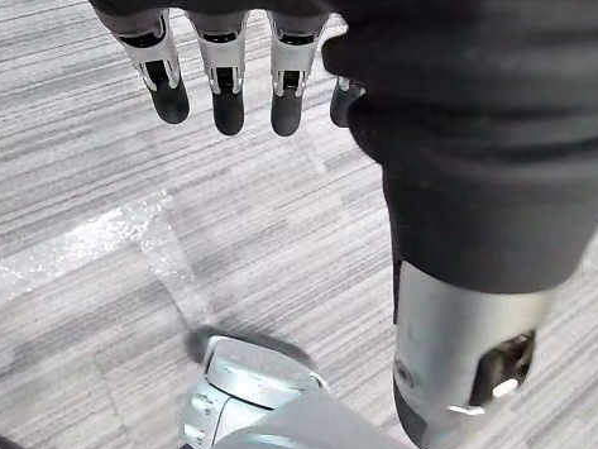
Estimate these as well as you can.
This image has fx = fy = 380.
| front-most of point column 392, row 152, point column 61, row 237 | Point column 392, row 152. |
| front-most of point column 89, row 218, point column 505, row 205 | Point column 505, row 205. |
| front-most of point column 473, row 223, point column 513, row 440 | Point column 473, row 223. |
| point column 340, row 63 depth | 2.5 in. |
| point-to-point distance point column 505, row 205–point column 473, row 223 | 0.2 in. |
